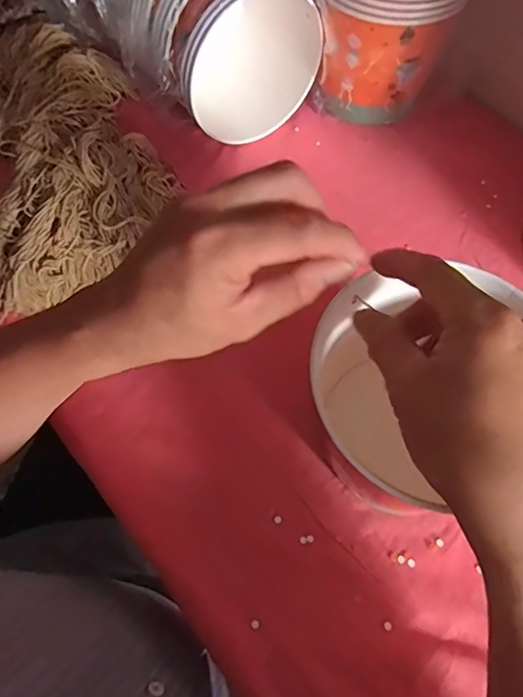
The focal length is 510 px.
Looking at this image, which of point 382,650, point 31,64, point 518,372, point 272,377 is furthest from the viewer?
point 31,64

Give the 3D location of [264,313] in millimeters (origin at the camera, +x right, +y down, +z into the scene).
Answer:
(1, -18, 261)

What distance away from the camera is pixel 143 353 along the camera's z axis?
0.274 meters

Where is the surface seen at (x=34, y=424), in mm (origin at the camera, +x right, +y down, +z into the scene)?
(-161, 53, 372)

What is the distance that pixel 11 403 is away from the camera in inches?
12.70

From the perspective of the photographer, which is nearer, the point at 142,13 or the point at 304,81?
the point at 142,13

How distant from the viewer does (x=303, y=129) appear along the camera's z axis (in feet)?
1.930

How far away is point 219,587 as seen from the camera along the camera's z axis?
39.3 centimetres

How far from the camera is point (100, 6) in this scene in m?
0.537

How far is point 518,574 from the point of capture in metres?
0.208

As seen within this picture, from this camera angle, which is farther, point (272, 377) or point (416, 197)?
point (416, 197)

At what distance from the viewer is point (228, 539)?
0.406m

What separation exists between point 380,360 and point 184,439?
222 mm

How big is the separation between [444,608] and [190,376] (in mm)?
264

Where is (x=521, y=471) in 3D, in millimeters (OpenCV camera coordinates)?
(106, 50, 209)

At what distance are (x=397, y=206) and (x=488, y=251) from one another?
0.346 feet

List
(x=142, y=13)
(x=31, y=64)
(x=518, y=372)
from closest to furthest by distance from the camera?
(x=518, y=372) → (x=142, y=13) → (x=31, y=64)

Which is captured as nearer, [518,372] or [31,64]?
[518,372]

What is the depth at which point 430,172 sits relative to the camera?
0.560 metres

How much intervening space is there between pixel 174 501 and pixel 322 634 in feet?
0.480

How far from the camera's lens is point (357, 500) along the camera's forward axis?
1.339 ft

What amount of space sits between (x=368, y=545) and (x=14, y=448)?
0.275 meters

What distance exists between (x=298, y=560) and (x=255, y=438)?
0.097 meters
